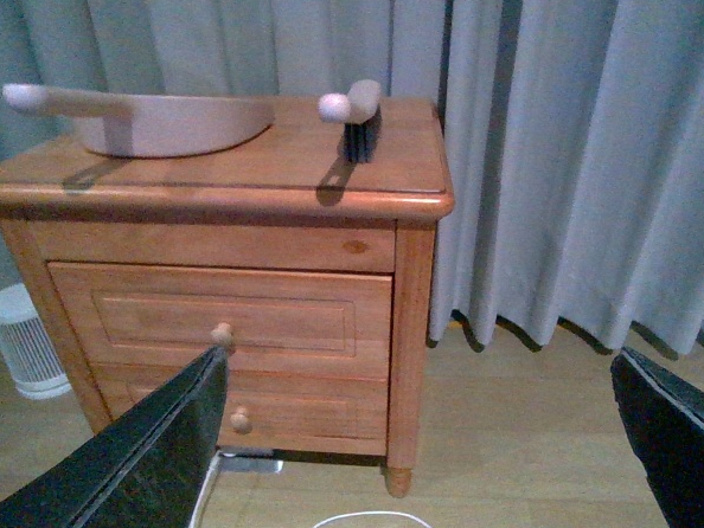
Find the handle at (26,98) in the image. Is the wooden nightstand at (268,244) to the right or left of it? Right.
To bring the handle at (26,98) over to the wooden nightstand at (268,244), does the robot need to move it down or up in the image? Down.
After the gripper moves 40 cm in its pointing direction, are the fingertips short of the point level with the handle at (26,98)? No.
